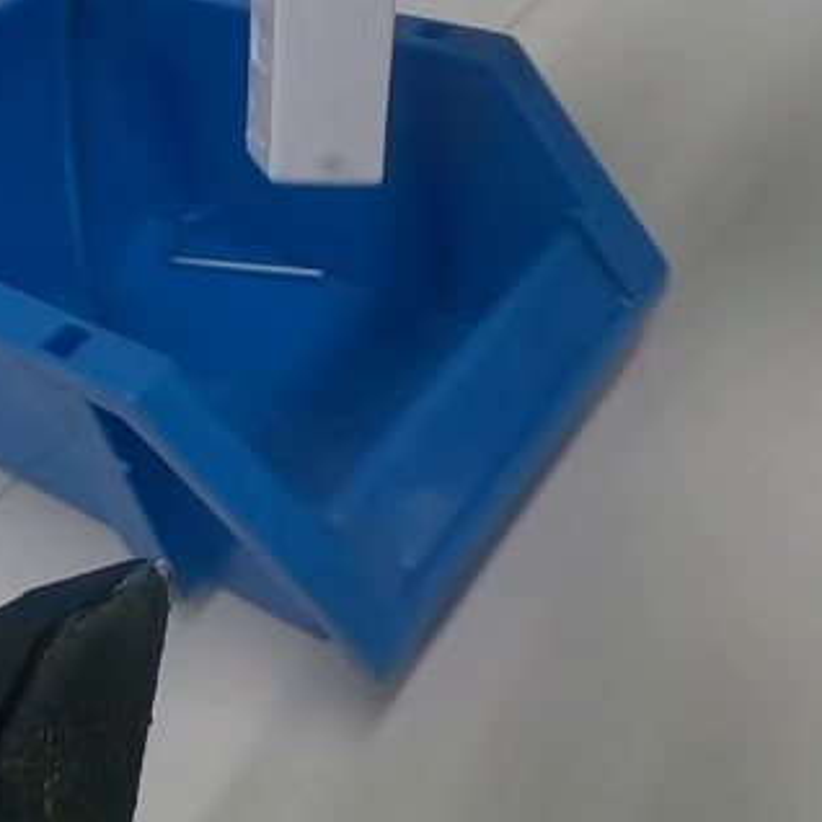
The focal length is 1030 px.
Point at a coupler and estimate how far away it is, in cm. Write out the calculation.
Pixel: (321, 32)
Edge pixels: (251, 27), (393, 31)
Apparent span = √((393 - 251)² + (31 - 27)²) = 142 px
Actual span ≈ 2.6 cm
Depth = focal length × actual span / apparent span = 1030 × 2.6 / 142 = 18.9 cm
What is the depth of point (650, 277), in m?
0.235
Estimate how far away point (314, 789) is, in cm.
20.1
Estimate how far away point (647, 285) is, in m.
0.235
